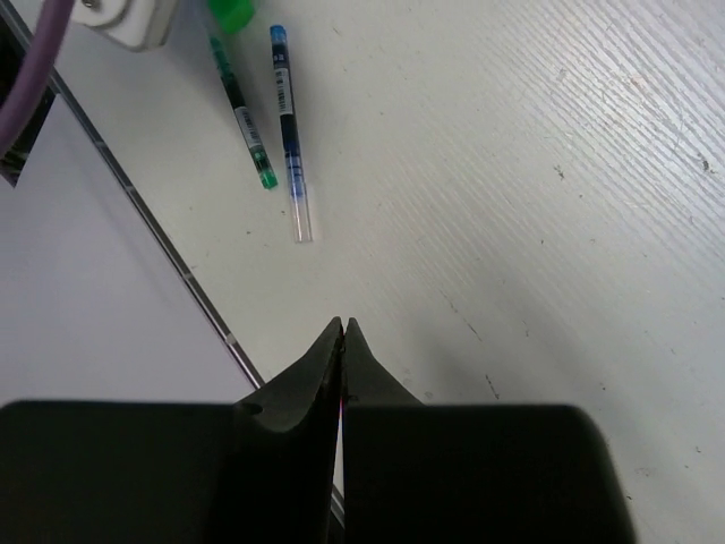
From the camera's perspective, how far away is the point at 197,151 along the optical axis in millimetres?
337

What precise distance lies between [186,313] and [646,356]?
1.054 ft

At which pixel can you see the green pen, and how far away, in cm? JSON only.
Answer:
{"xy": [240, 108], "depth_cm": 30.5}

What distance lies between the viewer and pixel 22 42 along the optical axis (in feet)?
1.361

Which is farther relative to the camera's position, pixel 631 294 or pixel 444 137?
pixel 444 137

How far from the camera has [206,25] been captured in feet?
1.042

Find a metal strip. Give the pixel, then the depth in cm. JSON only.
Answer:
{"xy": [167, 245], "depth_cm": 36.6}

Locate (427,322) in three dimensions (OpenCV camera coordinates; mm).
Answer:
(40, 27, 273)

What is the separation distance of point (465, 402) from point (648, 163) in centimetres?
16.2

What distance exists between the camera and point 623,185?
219 mm

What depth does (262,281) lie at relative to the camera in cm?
32.6

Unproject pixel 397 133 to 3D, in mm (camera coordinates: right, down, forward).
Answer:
(21, -87, 266)

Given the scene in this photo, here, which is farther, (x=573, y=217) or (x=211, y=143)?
(x=211, y=143)

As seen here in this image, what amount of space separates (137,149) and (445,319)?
0.949 ft

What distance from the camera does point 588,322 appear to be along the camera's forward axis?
23.4cm

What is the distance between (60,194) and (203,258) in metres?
0.187

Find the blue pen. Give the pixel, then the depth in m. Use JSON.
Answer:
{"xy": [289, 136], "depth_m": 0.291}

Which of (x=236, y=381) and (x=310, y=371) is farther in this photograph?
(x=236, y=381)

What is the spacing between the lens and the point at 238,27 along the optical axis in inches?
11.89

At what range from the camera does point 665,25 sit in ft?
0.667
